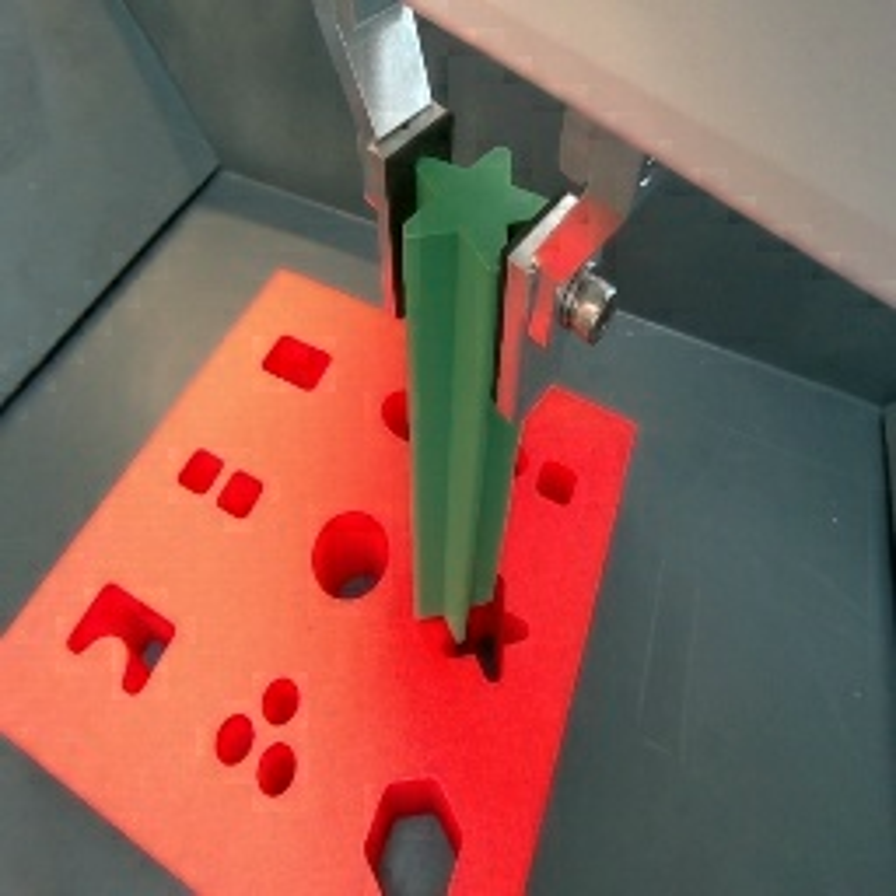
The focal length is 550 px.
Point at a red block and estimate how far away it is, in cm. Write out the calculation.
Location: (229, 663)
Endpoints: (95, 515), (563, 721)
Size in the image = √((563 − 95)² + (721 − 515)²) = 511 px
Real size ≈ 22.8 cm
Distance = focal length × real size ÷ size in the image = 550 × 22.8 ÷ 511 = 24.5 cm
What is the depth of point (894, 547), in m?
0.32
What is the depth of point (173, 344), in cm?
38.5
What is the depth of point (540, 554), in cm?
25.6
